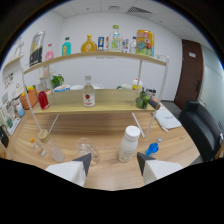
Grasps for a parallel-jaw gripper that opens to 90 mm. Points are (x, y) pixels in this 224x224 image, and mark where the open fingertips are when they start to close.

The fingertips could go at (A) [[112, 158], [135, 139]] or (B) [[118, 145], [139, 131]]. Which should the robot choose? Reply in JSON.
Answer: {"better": "B", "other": "finger_hits_object"}

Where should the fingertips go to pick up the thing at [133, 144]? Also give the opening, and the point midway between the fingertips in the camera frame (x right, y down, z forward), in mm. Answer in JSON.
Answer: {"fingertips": [[119, 136], [140, 142]], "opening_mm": 60, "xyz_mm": [50, 73, 224]}

